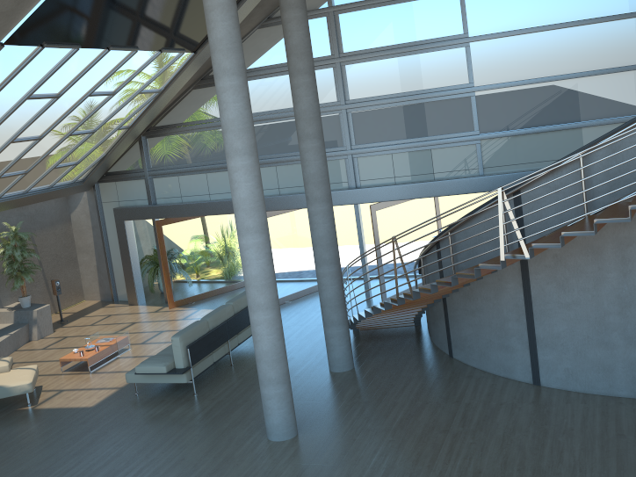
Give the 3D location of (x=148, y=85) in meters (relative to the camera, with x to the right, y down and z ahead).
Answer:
(-3.17, -2.87, 14.46)

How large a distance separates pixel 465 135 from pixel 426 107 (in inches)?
35.1

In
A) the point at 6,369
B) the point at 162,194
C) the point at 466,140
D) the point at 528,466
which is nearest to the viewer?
the point at 528,466

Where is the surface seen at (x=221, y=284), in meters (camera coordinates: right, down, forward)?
(-2.21, 1.05, 17.97)

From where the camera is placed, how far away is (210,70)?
15884mm

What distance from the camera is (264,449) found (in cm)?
935

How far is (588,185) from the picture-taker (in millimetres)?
9113

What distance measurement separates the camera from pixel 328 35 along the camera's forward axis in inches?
582

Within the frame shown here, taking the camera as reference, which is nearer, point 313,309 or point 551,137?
point 551,137

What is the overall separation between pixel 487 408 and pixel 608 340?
5.42 feet

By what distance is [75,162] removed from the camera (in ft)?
52.6

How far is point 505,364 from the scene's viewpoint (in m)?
10.5

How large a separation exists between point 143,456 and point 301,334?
4.74 meters

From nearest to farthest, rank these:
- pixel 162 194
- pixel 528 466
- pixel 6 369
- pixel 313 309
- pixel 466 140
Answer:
1. pixel 528 466
2. pixel 6 369
3. pixel 466 140
4. pixel 313 309
5. pixel 162 194

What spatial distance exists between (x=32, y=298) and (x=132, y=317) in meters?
2.55

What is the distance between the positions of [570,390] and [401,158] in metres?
6.23

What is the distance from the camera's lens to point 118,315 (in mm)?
17179

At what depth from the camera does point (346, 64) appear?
14.8 m

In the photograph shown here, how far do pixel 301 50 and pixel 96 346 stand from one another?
6.39 meters

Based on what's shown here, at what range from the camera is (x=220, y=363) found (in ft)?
42.1

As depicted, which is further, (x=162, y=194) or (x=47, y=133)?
(x=162, y=194)

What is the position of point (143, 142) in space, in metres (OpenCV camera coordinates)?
(-3.86, -2.12, 17.15)

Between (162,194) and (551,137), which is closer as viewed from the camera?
(551,137)
